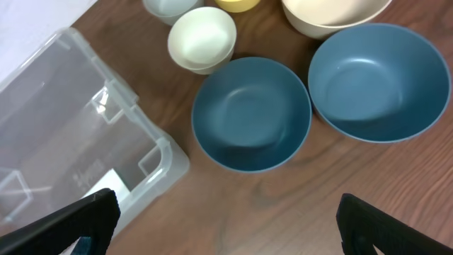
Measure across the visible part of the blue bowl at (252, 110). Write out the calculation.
Physical span: about 17.1 cm
Opposite edges: (202, 148), (302, 82)
Span in pixels = sqrt((302 - 202)^2 + (148 - 82)^2) = 120 px
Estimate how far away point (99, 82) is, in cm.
42.7
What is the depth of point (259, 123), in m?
0.38
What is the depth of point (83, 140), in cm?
43.5
